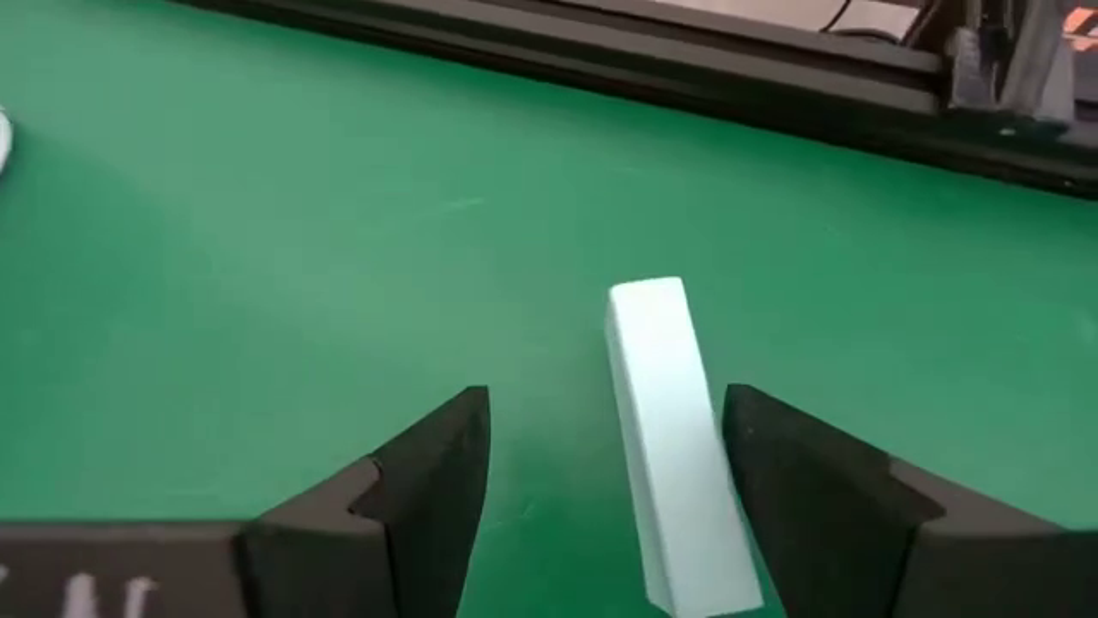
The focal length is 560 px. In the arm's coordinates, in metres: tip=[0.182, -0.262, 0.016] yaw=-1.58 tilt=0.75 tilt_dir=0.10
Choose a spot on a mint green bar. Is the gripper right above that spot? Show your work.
Mint green bar: pixel (671, 442)
Spot straight below the gripper: (605, 425)
Gap right in the picture ≈ 0.012 m
Gap up in the picture ≈ -0.007 m
Picture right, in the arm's axes = (cos(yaw), sin(yaw)) = (cos(-1.58), sin(-1.58)) = (-0.009, -1.000)
Picture up, in the arm's axes = (-sin(yaw), cos(yaw)) = (1.000, -0.009)
Move = gap right * picture right + gap up * picture up = 0.012 * (-0.009, -1.000) + (-0.007) * (1.000, -0.009) = (-0.007, -0.012) m
Goal = tip + move = (0.182, -0.262) + (-0.007, -0.012) = (0.175, -0.274) m
Length of the move = sqrt((-0.007)^2 + (-0.012)^2) = 0.014 m
Lined up (within 0.02 m)? 0.014 < 0.02, so yes
